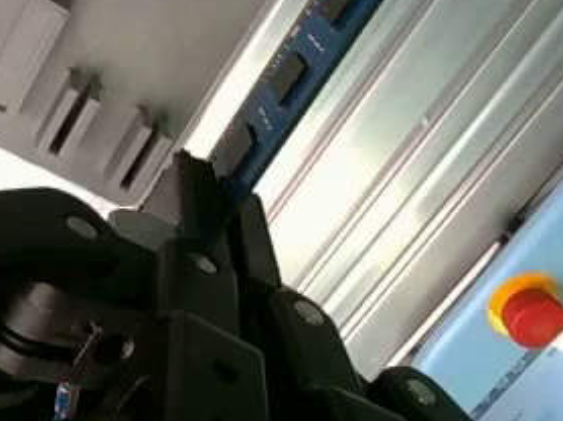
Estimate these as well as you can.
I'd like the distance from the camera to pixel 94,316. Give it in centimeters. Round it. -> 11 cm.
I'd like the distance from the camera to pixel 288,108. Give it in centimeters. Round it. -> 16 cm.
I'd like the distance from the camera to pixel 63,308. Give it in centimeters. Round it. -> 11 cm.
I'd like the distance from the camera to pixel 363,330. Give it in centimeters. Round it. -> 46 cm.
